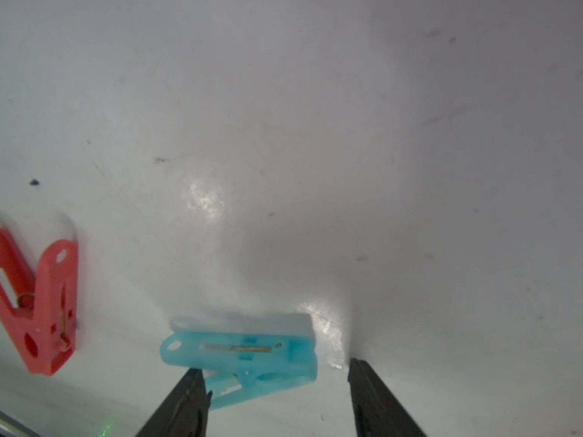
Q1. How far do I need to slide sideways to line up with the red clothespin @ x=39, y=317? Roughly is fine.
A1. Probably 8 cm to the left.

